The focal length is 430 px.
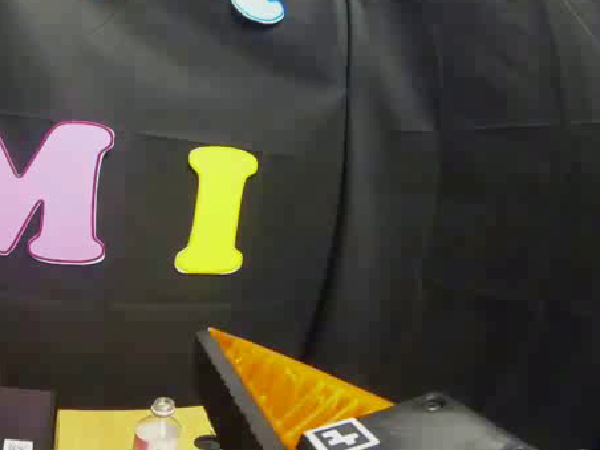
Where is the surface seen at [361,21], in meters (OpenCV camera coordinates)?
(0.222, -0.600, 1.082)

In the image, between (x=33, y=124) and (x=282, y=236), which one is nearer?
(x=33, y=124)

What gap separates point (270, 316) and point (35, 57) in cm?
84.4

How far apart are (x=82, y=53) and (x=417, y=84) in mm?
784

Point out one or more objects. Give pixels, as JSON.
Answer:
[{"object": "small clear bottle", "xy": [153, 444]}]

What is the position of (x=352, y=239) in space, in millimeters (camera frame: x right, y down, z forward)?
(134, 43, 1089)

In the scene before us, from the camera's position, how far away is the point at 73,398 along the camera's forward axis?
79.5 centimetres

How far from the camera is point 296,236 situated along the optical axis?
1048mm

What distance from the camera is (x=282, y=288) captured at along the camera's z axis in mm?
1046

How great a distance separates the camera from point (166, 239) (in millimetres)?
859

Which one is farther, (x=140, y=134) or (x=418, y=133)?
(x=418, y=133)

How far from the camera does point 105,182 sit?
0.769 metres

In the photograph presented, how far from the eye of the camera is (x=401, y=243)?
3.389 ft

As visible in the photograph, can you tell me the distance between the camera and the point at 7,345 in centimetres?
69.9

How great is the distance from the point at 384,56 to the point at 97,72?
0.724 metres

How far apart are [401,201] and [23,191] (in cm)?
83.4

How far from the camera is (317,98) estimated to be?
1.046m

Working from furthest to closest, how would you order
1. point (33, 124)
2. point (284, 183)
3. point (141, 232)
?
point (284, 183)
point (141, 232)
point (33, 124)
